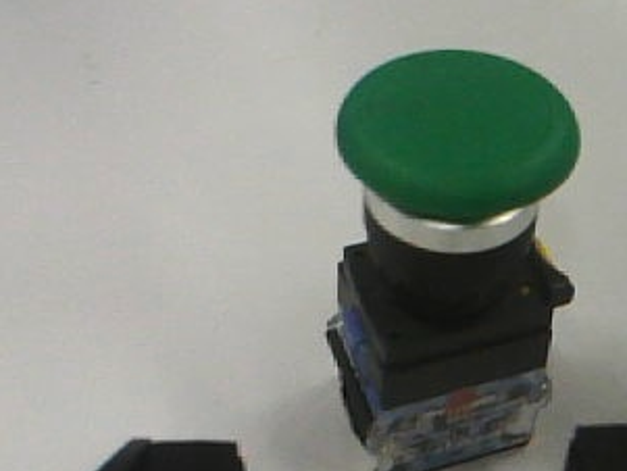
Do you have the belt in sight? no
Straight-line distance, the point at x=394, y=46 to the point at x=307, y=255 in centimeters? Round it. 10 centimetres
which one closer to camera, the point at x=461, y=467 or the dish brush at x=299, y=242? not in view
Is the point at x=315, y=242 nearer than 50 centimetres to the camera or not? yes
